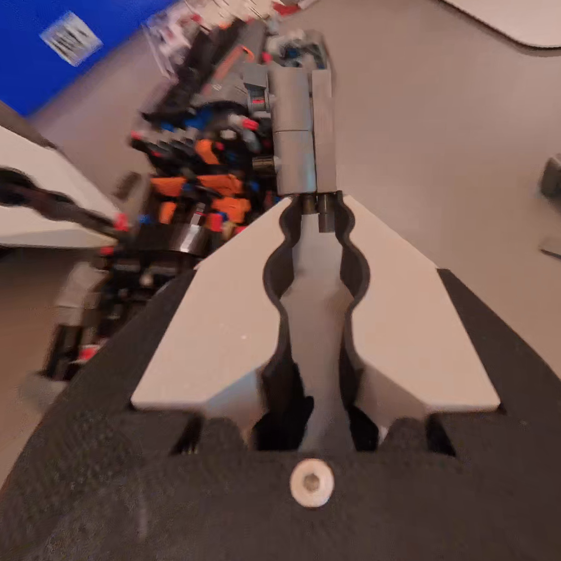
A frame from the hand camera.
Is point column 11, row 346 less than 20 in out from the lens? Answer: Yes.
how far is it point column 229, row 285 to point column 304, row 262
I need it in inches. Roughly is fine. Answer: 4 in.
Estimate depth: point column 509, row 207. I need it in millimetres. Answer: 164 mm.
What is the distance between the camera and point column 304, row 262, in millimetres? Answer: 200 mm.
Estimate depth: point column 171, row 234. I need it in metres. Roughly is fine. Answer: 0.19 m.
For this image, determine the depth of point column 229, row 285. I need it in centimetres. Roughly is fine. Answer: 9 cm.
